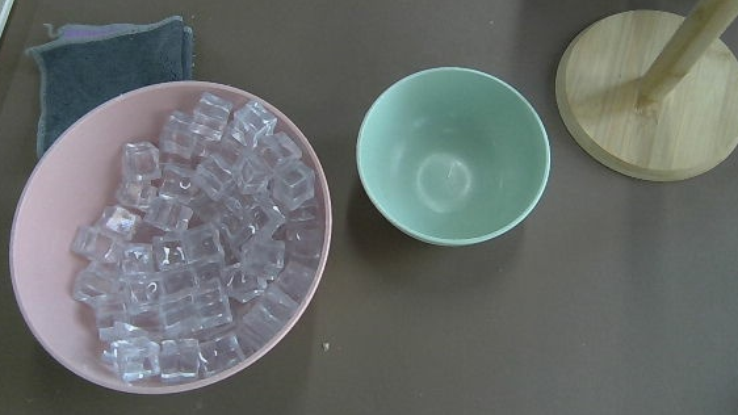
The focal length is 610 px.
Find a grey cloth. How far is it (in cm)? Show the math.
Position in the image: (93, 63)
Edges: (41, 96), (183, 22)
Span in pixels = √((183 − 41)² + (96 − 22)²) = 160 px
Real span ≈ 13.3 cm
Depth = focal length × real span / span in pixels = 610 × 13.3 / 160 = 50.7 cm
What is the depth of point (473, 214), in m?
0.448
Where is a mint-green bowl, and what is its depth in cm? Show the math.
Position in the image: (452, 143)
Edges: (386, 89), (519, 222)
Span in pixels = √((519 − 386)² + (222 − 89)²) = 188 px
Real span ≈ 13.5 cm
Depth = focal length × real span / span in pixels = 610 × 13.5 / 188 = 43.8 cm
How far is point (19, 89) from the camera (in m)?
0.519
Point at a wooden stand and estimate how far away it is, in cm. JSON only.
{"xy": [650, 84], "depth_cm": 46.6}
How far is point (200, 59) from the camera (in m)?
0.523
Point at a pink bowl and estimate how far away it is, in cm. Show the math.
Position in the image: (70, 188)
Edges: (11, 237), (330, 237)
Span in pixels = 330 − 11 = 319 px
Real span ≈ 19.7 cm
Depth = focal length × real span / span in pixels = 610 × 19.7 / 319 = 37.7 cm
